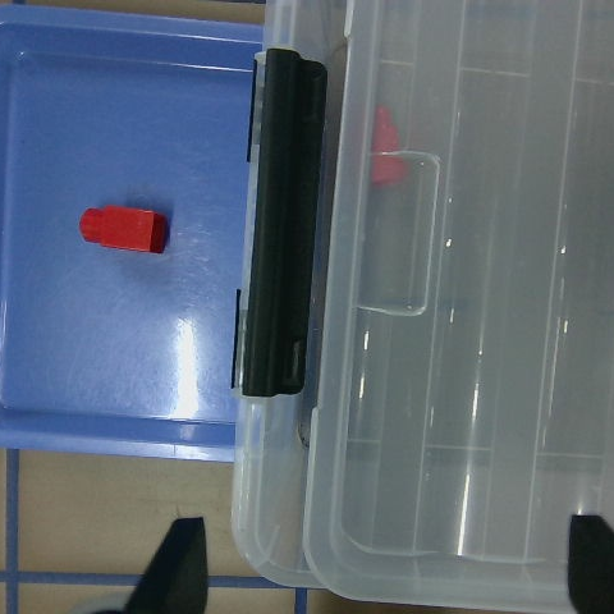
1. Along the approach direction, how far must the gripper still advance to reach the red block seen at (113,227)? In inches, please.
11.6 in
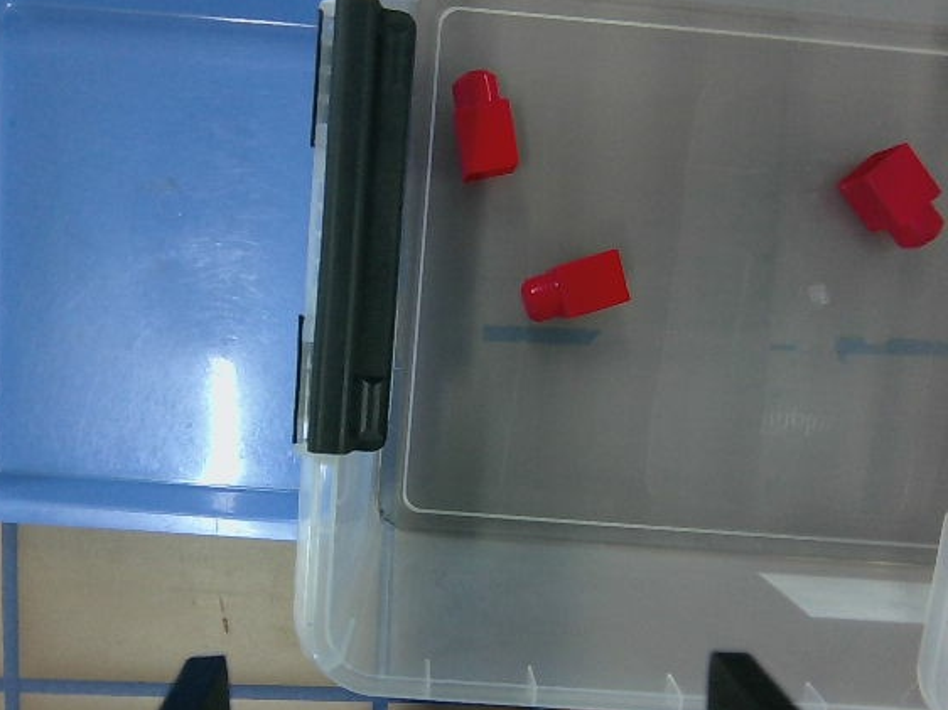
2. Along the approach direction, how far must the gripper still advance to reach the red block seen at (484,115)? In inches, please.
11.8 in
